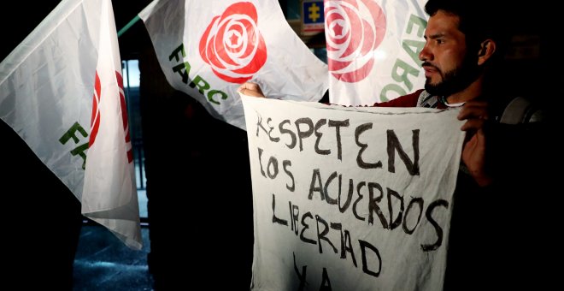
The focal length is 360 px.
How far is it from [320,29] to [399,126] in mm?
2354

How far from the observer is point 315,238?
82.5 inches

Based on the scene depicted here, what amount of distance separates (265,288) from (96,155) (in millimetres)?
1486

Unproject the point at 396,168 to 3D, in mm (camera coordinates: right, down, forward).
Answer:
(573, 113, 1771)

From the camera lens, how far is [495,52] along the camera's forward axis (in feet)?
6.70

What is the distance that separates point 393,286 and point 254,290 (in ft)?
3.23

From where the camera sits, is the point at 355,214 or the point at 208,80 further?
the point at 208,80

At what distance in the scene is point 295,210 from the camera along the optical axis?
217 cm

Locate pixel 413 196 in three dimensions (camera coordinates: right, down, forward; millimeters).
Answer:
(632, 245, 1713)

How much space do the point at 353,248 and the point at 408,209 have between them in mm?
401

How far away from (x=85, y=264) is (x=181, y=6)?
14.1 feet

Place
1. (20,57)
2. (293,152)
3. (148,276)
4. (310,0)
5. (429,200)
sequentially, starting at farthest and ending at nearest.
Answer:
(148,276), (310,0), (20,57), (293,152), (429,200)

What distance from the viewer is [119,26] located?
4375mm

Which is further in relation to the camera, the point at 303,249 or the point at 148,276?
the point at 148,276

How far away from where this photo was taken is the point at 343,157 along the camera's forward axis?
6.41 ft

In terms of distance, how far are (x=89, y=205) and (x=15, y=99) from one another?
1.05 meters

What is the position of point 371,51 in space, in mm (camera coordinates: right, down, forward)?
(681, -714, 2713)

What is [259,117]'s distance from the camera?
2279 millimetres

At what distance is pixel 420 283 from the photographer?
1704 mm

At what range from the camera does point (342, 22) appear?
2.74 m

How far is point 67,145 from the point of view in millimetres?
2727

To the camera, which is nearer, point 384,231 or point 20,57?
point 384,231

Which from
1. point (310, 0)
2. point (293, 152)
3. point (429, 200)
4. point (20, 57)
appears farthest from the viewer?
point (310, 0)
